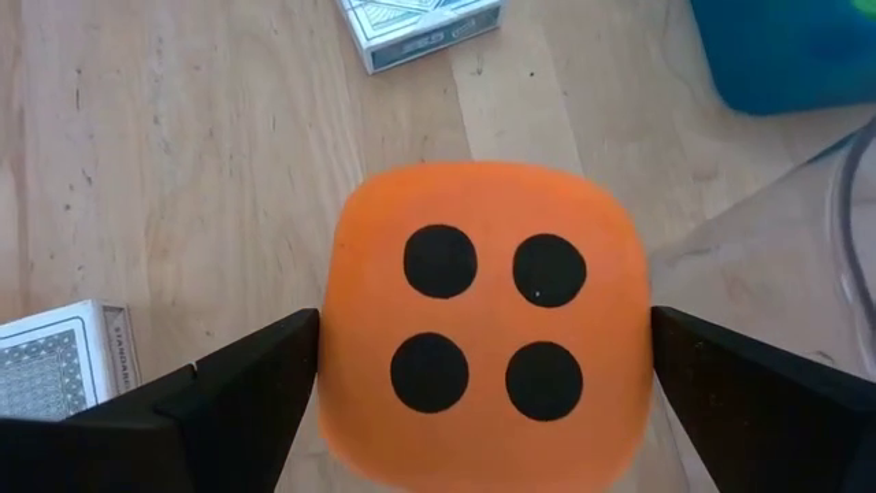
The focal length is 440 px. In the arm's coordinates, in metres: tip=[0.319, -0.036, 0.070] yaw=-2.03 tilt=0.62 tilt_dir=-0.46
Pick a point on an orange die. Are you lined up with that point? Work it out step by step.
Orange die: pixel (482, 322)
Spot straight below the gripper: (482, 323)
Error right in the picture ≈ -0.001 m
Error up in the picture ≈ 0.000 m
Picture right, in the arm's axes = (cos(yaw), sin(yaw)) = (cos(-2.03), sin(-2.03)) = (-0.443, -0.896)
Picture up, in the arm's axes = (-sin(yaw), cos(yaw)) = (0.896, -0.443)
Move = error right × picture right + error up × picture up = -0.001 × (-0.443, -0.896) + 0.000 × (0.896, -0.443) = (0.000, 0.001) m
Target = tip + move = (0.319, -0.036) + (0.000, 0.001) = (0.319, -0.035) m
Length of the move = √(0.000² + 0.001²) = 0.001 m
Lined up (within 0.02 m)? 0.001 < 0.02, so yes
